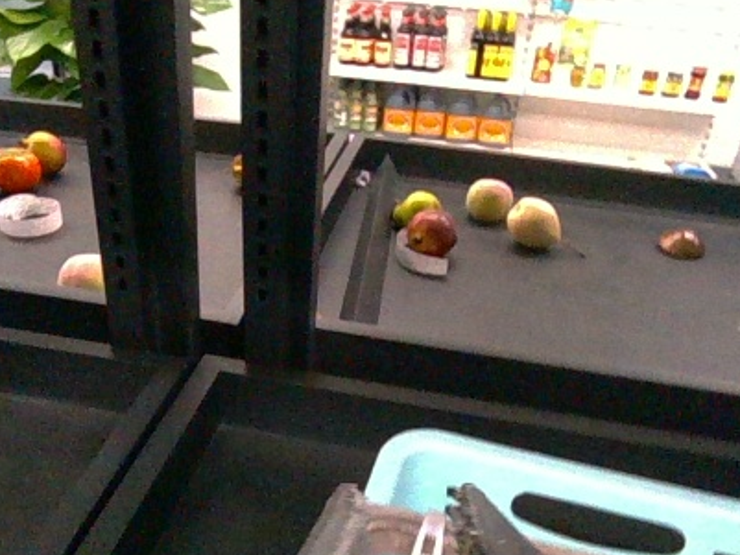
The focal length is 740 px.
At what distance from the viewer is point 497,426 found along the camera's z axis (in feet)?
2.402

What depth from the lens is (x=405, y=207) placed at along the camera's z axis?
4.153 ft

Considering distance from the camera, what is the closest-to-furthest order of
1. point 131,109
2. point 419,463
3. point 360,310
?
1. point 419,463
2. point 131,109
3. point 360,310

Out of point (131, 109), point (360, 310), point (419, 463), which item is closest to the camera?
point (419, 463)

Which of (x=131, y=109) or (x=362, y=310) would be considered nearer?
(x=131, y=109)

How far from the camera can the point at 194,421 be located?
691 millimetres

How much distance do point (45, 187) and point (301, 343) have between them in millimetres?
803

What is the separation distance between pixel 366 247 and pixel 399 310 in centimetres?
17.4

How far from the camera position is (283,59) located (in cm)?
62.9

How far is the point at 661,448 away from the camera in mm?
715

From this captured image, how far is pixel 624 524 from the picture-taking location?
46.6cm

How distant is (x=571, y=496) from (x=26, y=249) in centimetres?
92.9

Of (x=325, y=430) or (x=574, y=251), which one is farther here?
(x=574, y=251)

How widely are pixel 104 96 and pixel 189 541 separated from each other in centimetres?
39.6

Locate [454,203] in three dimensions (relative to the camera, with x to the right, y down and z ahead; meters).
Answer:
(0.158, -0.136, 1.413)

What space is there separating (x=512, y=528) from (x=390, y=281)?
1.018 meters

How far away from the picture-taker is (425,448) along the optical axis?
1.553 feet

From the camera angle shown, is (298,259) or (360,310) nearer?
(298,259)

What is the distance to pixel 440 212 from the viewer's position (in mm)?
1189

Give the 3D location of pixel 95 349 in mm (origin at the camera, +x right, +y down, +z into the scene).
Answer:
(-290, 76, 760)

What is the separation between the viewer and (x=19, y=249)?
1099 millimetres

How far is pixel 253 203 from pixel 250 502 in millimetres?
279

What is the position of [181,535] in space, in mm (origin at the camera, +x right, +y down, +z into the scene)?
(-165, 227, 622)
